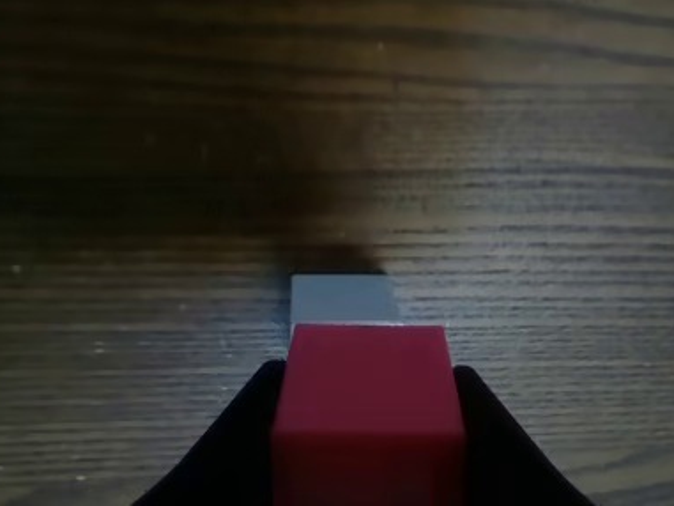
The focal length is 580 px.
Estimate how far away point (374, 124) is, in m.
0.143
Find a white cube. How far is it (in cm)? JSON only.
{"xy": [340, 299], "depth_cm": 14.2}
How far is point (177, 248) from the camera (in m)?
0.147
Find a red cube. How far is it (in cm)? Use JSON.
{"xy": [368, 383], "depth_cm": 8.2}
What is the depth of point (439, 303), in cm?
15.8
